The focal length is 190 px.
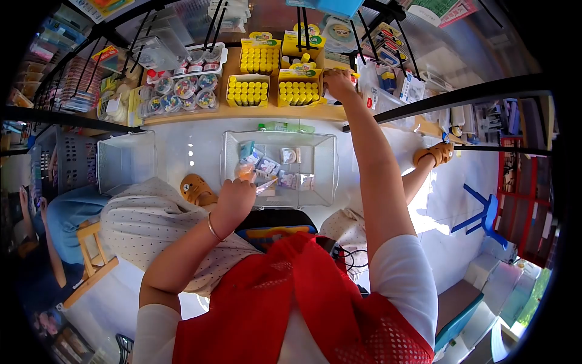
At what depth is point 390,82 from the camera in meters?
0.605

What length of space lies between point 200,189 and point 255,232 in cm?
28.4

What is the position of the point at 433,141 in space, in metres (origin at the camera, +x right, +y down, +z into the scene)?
(0.875, -0.228, 0.780)

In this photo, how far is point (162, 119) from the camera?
550mm

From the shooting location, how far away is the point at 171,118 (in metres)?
0.558

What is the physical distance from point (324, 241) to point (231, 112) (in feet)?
1.656

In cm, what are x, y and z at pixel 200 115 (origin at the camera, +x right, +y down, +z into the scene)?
(-27.5, -23.0, 57.5)

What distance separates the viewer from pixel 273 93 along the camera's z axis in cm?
57.3

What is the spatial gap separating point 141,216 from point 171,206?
0.307 feet

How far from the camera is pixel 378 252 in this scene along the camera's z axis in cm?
21.2

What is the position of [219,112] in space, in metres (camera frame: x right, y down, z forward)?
(-0.212, -0.240, 0.596)

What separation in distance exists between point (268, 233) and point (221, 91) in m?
0.489

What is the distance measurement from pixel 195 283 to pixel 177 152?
50.8cm

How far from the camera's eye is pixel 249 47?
1.536ft

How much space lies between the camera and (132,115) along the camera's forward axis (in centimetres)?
51.3

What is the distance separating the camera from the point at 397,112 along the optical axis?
389 millimetres

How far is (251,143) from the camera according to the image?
656 millimetres
